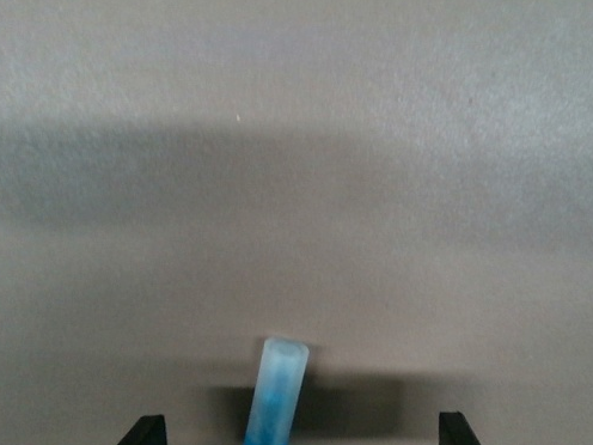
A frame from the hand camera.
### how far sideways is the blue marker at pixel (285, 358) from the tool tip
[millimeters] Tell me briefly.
Something like 6 mm to the left.

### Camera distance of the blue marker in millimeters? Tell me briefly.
Around 157 mm.

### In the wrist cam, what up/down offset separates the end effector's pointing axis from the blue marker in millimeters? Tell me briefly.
Target offset 25 mm up.

